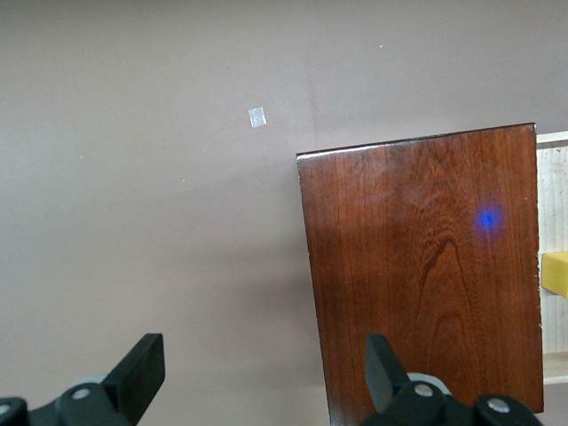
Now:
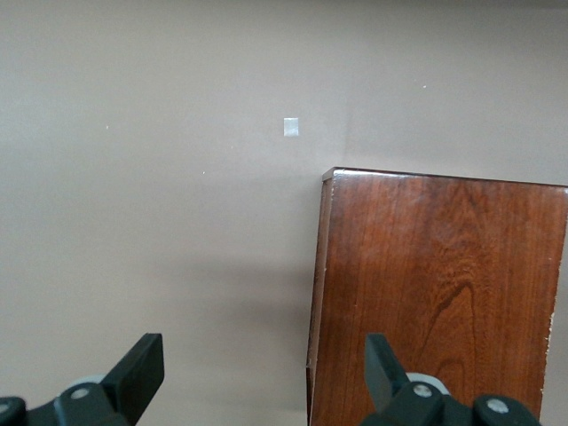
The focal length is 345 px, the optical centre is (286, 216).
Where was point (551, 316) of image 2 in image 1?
[537, 253]
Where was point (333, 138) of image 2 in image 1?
[301, 119]
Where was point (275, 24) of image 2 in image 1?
[219, 17]
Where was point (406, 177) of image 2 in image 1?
[367, 149]
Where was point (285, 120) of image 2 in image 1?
[250, 112]
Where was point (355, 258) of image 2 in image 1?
[335, 238]
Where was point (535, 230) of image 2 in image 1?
[506, 173]
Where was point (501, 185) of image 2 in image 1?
[464, 137]
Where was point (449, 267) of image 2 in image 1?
[428, 227]
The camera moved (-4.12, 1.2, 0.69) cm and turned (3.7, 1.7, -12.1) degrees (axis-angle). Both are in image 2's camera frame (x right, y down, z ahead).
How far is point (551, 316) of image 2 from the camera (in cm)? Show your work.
In image 1: (537, 253)
Lens distortion: small
Without the rotation = (537, 253) rotated by (-3.7, -1.7, 12.1) degrees = (510, 325)
Disparity in x = 510 - 551 = -41 px
Pixels from centre = 510 - 286 = 224 px
Depth = (focal length * move right - pixels from centre * move ahead) / disparity = (345 * (-4.12) - 224 * 0.69) / (-41) = (-1421.4 - 154.56) / (-41) = -1575.96 / (-41) = 38.4 cm
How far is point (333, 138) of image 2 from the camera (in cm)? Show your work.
In image 1: (301, 119)
Lens distortion: small
Without the rotation = (301, 119) rotated by (-3.7, -1.7, 12.1) degrees = (308, 147)
Disparity in x = 308 - 333 = -25 px
Pixels from centre = 308 - 286 = 22 px
Depth = (focal length * move right - pixels from centre * move ahead) / disparity = (345 * (-4.12) - 22 * 0.69) / (-25) = (-1421.4 - 15.18) / (-25) = -1436.58 / (-25) = 57.5 cm
